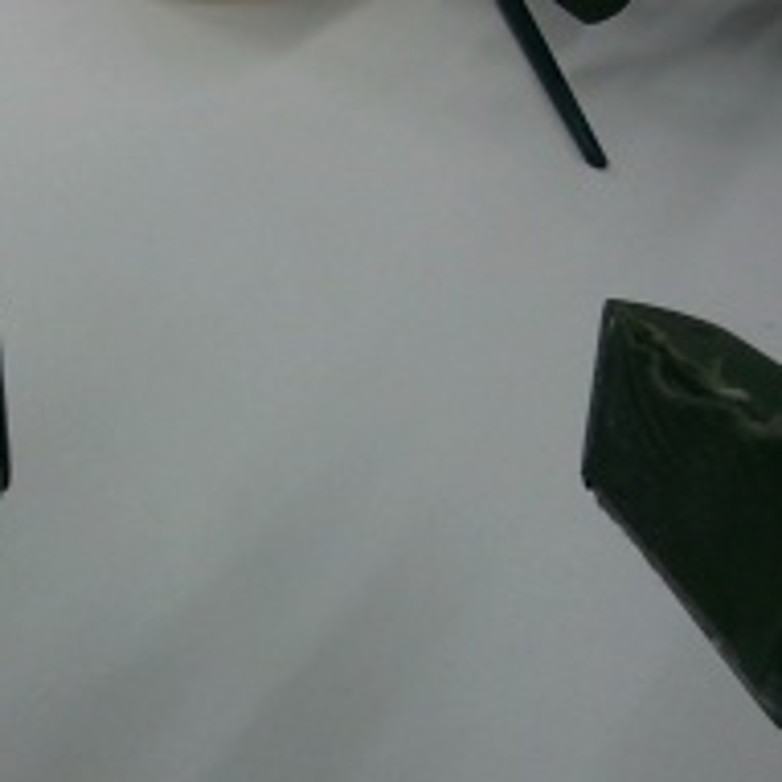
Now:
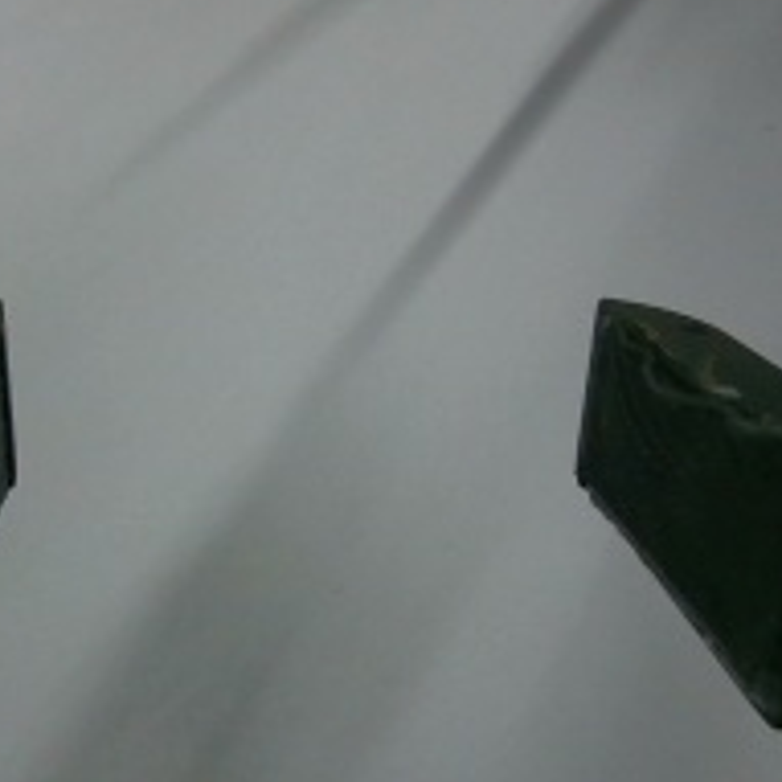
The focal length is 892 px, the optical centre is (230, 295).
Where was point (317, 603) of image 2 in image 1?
[325, 699]
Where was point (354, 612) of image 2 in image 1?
[357, 710]
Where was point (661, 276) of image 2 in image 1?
hidden
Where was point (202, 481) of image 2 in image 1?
[237, 580]
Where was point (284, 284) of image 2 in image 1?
[324, 419]
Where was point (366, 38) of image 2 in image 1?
[416, 215]
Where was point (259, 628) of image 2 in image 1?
[274, 714]
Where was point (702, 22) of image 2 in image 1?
[716, 225]
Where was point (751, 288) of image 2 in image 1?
hidden
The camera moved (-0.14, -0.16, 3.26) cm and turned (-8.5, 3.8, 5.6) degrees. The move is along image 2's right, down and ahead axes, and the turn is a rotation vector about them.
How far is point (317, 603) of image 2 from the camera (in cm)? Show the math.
In image 1: (325, 699)
Lens distortion: small
With the camera's turn undone = (325, 699) rotated by (8.5, -3.8, -5.6) degrees = (293, 539)
Disparity in y = 539 − 603 = -64 px
Pixels from centre = 539 − 295 = 244 px
Depth = (focal length × move down − pixels from centre × move ahead) / disparity = (892 × (-0.16) − 244 × 3.26) / (-64) = (-142.72 − 795.44) / (-64) = -938.16 / (-64) = 14.7 cm
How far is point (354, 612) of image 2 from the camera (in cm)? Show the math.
In image 1: (357, 710)
Lens distortion: small
With the camera's turn undone = (357, 710) rotated by (8.5, -3.8, -5.6) degrees = (323, 545)
Disparity in y = 545 − 612 = -67 px
Pixels from centre = 545 − 295 = 250 px
Depth = (focal length × move down − pixels from centre × move ahead) / disparity = (892 × (-0.16) − 250 × 3.26) / (-67) = (-142.72 − 815) / (-67) = -957.72 / (-67) = 14.3 cm
